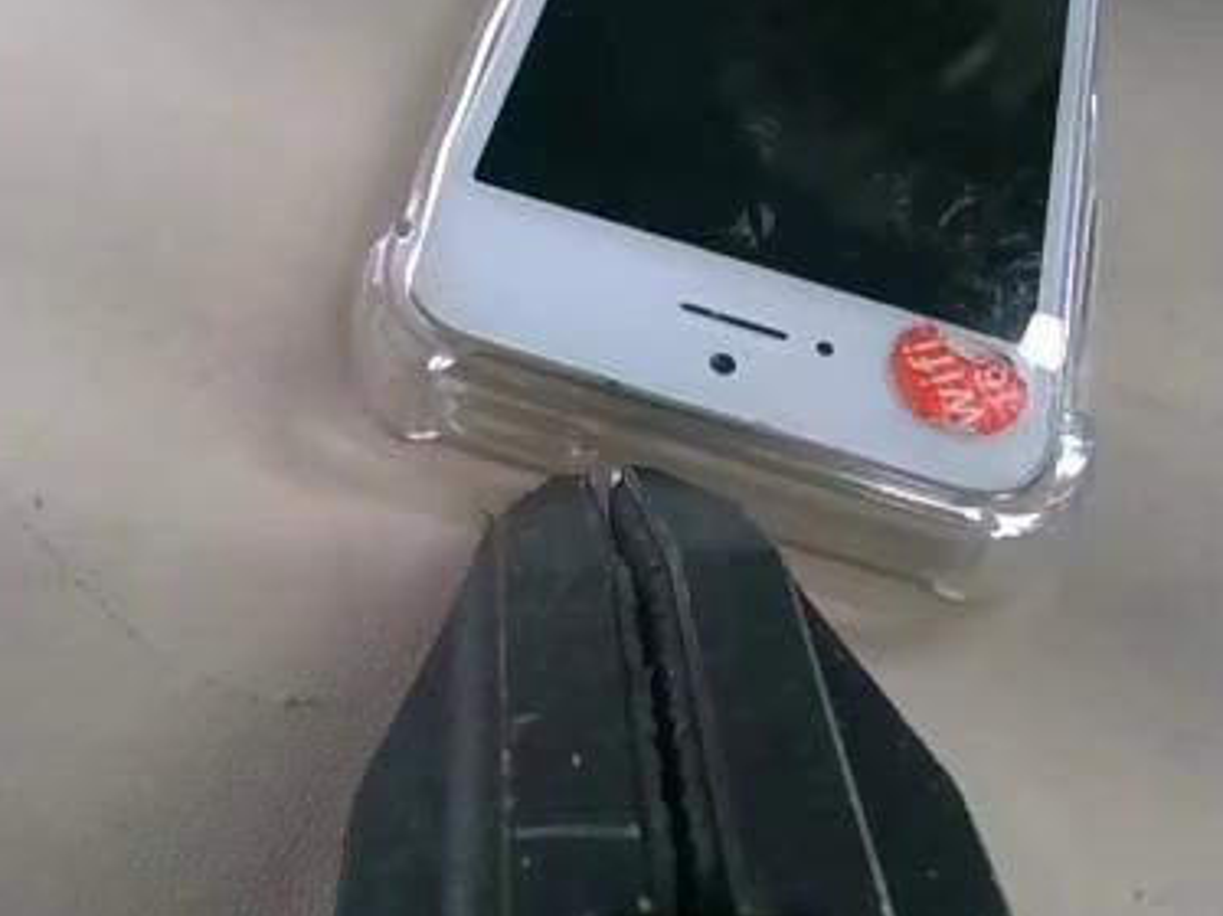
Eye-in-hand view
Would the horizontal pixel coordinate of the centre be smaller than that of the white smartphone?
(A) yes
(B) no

A

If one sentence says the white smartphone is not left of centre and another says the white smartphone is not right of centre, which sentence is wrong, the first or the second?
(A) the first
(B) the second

B

